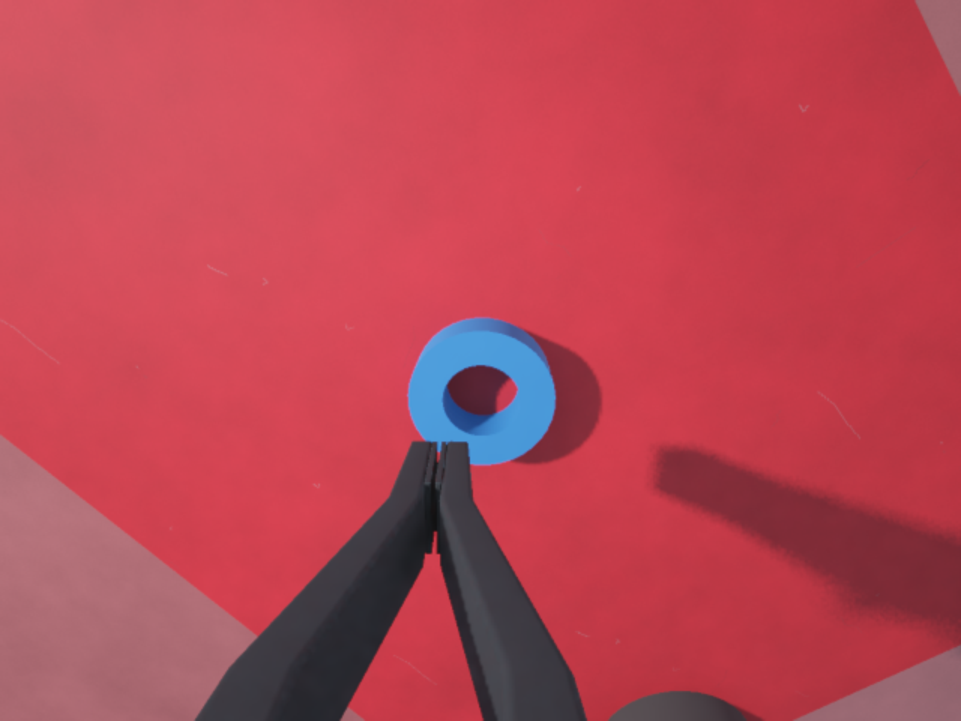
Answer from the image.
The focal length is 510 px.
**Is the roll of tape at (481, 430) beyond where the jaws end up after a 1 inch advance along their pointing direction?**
yes

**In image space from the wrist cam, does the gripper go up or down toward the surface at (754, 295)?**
up

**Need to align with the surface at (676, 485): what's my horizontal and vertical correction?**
right: 4.1 inches; down: 2.1 inches

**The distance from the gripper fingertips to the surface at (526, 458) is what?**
3.7 inches

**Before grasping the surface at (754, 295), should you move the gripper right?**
yes

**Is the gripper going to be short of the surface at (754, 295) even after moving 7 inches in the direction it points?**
no

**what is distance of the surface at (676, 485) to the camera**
9.5 inches

